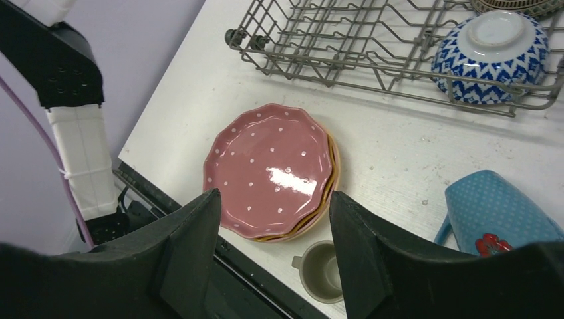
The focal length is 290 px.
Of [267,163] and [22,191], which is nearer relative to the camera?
[267,163]

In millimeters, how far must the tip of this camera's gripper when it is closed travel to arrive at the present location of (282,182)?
250

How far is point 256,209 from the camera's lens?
400mm

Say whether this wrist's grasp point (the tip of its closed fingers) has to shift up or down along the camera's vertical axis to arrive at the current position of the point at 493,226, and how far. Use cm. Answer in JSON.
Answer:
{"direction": "down", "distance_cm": 3.8}

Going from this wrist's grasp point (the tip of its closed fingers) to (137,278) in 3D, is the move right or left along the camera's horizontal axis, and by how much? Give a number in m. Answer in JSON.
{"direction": "left", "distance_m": 0.027}

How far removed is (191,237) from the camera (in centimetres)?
9.8

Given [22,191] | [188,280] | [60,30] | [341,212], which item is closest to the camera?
[188,280]

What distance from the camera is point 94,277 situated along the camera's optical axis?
0.155ft

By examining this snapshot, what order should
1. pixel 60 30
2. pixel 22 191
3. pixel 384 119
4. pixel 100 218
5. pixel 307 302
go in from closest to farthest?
pixel 60 30
pixel 307 302
pixel 384 119
pixel 100 218
pixel 22 191

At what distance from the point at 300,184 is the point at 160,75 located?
1.938 feet

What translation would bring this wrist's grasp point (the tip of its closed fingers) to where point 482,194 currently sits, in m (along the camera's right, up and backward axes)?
(0.186, -0.014, -0.109)

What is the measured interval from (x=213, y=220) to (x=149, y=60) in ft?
2.450

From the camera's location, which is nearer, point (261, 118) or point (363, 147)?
point (363, 147)

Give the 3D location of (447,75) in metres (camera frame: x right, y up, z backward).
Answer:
(0.186, 0.093, -0.317)

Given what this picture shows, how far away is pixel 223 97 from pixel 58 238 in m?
0.559

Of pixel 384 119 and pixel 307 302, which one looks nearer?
pixel 307 302

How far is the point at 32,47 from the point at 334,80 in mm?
377

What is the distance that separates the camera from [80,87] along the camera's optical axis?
1.047ft

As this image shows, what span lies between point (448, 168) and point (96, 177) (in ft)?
1.532

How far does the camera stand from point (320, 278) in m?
0.353

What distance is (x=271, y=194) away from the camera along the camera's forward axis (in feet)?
1.310

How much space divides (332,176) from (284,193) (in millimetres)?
70

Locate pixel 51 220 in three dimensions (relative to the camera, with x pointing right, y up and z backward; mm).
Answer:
(-554, -149, -692)

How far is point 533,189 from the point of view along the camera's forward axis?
0.960ft

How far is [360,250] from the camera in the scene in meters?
0.092

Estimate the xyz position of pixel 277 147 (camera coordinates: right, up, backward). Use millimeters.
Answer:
(-3, 17, -422)

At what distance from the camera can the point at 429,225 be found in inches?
12.96
